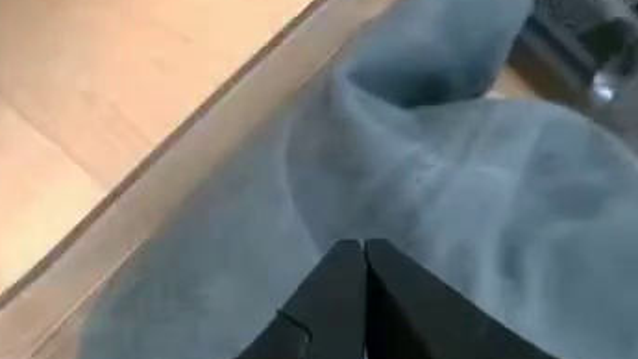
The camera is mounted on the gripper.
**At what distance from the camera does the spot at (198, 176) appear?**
228 mm.

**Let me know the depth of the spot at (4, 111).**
212 mm.

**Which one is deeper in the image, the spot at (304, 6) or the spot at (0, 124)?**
The spot at (304, 6).

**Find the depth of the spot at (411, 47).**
231 mm.

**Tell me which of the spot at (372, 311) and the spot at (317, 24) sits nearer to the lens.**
The spot at (372, 311).

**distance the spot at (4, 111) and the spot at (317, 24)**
127 mm.

